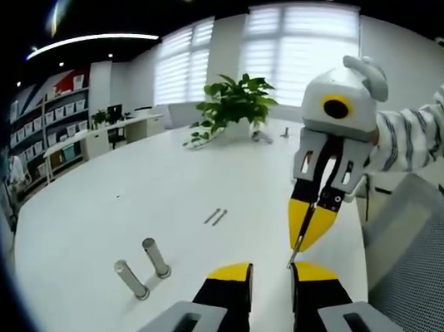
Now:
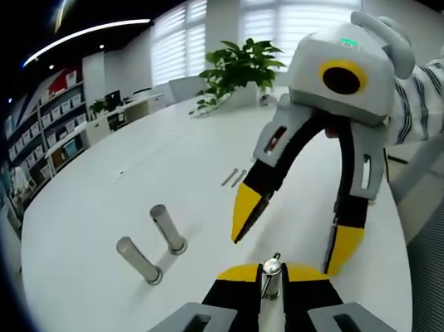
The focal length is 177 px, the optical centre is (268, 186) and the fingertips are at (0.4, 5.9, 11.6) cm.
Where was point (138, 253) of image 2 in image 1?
[131, 274]
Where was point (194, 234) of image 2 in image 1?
[177, 263]
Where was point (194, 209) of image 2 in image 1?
[180, 242]
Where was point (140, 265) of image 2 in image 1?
[131, 283]
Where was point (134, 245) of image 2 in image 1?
[128, 267]
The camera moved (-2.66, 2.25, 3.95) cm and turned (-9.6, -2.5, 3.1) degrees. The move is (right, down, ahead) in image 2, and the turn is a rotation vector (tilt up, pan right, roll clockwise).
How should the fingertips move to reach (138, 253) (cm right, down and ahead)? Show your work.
Match in image 1: (131, 274)
Lens distortion: too large to triangulate
Depth by eye ≈ 12.6 cm
Right of the camera ≈ -12.6 cm
Down from the camera ≈ 6.4 cm
Offset = (right, down, depth) - fingertips = (-12.6, 6.4, 12.6) - (0.4, 5.9, 11.6) = (-13.0, 0.5, 1.0) cm
Would closing now pinch that exact spot? no
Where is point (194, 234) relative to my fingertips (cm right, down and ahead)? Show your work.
Match in image 1: (177, 263)
Lens distortion: too large to triangulate
Depth by eye ≈ 20.9 cm
Right of the camera ≈ -9.7 cm
Down from the camera ≈ 6.2 cm
Offset = (right, down, depth) - fingertips = (-9.7, 6.2, 20.9) - (0.4, 5.9, 11.6) = (-10.1, 0.3, 9.3) cm
Would closing now pinch that exact spot? no
